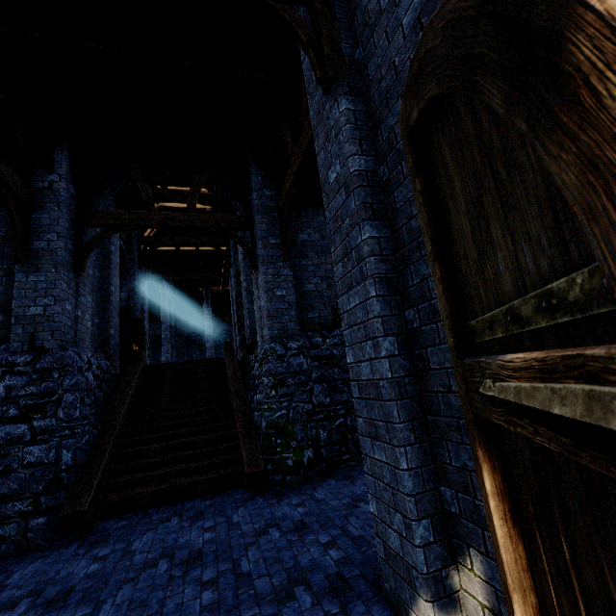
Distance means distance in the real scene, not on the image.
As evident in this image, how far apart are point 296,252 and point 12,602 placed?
26.2ft

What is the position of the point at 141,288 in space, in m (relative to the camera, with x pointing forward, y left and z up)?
(16.28, 8.83, 1.04)

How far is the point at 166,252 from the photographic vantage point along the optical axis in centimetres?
1711

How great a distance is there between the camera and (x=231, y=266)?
1638cm

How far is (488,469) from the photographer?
1273 millimetres

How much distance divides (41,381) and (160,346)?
25.2 metres

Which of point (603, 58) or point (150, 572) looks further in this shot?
point (150, 572)

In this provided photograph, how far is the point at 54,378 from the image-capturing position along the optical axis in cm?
615

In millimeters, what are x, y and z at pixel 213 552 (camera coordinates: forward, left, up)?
(4215, 1297, -3352)

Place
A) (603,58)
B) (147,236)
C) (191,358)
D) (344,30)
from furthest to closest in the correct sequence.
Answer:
(191,358), (147,236), (344,30), (603,58)

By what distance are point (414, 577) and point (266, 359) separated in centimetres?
551

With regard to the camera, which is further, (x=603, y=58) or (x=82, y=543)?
(x=82, y=543)

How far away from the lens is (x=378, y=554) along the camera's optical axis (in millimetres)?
3035

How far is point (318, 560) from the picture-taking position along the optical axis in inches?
147

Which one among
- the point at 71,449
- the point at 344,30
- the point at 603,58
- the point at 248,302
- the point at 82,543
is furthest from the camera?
the point at 248,302

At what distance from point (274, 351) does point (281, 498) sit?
3.09m

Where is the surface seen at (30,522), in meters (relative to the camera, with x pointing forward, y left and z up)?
(5.16, 4.65, -3.59)

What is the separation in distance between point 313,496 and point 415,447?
12.9ft

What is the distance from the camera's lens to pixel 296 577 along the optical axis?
3475 millimetres

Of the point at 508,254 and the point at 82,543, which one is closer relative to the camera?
the point at 508,254

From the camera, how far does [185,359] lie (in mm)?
29453

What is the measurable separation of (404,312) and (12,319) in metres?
7.74

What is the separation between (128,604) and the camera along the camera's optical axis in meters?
3.38
